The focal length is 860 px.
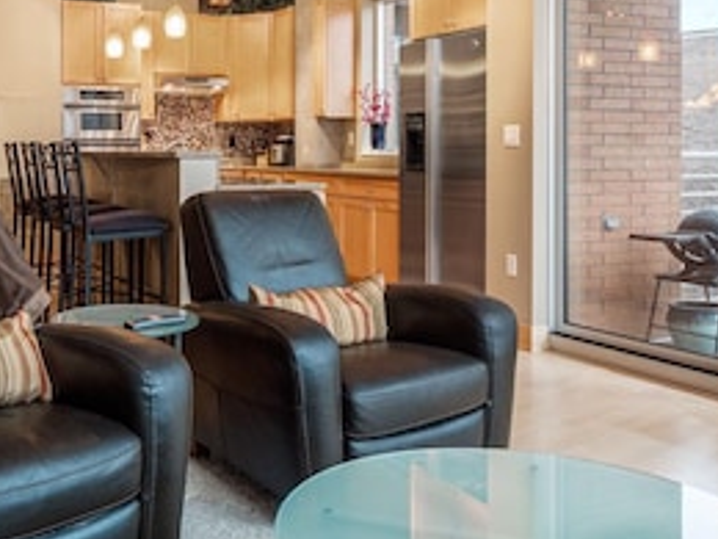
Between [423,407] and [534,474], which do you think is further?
[423,407]

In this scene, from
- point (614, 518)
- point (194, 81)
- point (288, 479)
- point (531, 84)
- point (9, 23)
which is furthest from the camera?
point (194, 81)

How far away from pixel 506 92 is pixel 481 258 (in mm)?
1048

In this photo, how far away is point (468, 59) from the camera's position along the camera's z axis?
18.1ft

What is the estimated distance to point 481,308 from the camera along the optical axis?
3.08 metres

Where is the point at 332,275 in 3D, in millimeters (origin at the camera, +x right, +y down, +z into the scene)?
(-119, 9, 3432)

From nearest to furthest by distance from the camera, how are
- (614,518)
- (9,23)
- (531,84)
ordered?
(614,518)
(531,84)
(9,23)

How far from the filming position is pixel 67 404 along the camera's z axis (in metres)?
2.29

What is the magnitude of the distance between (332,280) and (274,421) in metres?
0.87

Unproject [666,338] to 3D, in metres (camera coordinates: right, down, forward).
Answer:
(1.58, 0.32, 5.02)

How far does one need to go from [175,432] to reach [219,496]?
80 centimetres

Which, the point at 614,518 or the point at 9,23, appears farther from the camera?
the point at 9,23

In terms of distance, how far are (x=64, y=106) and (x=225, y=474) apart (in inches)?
214

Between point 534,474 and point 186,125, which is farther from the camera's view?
point 186,125

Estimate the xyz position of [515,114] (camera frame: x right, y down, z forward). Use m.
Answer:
(0.88, -0.92, 5.18)

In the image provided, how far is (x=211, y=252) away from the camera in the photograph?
3109 millimetres

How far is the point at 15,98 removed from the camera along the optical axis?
23.3 ft

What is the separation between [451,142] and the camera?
5.74 metres

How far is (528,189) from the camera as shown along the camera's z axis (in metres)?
5.14

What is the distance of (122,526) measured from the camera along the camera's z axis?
2.11 meters

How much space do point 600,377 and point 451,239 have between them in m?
1.48

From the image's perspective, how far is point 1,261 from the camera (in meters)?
2.53

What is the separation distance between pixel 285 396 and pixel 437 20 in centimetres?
392
